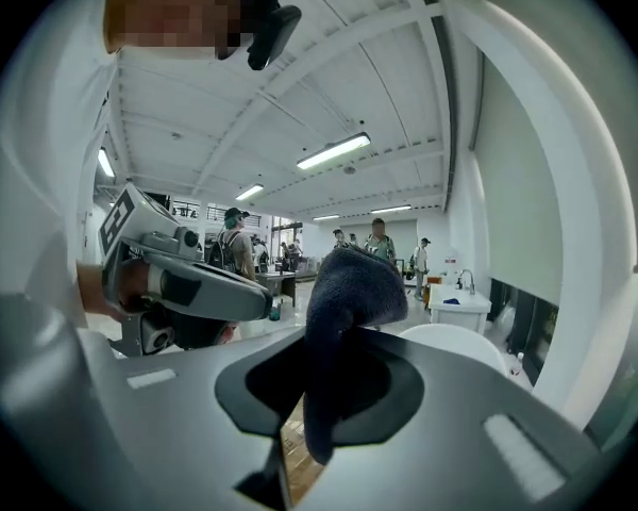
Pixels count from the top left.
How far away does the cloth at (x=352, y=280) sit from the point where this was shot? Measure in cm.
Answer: 8.7
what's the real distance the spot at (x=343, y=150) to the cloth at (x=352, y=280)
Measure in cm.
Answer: 232.6
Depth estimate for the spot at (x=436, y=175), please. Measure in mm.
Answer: 2788
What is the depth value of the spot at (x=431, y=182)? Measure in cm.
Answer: 316.7
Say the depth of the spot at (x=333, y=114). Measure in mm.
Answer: 1612
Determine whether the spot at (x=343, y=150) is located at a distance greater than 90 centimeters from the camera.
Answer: Yep.
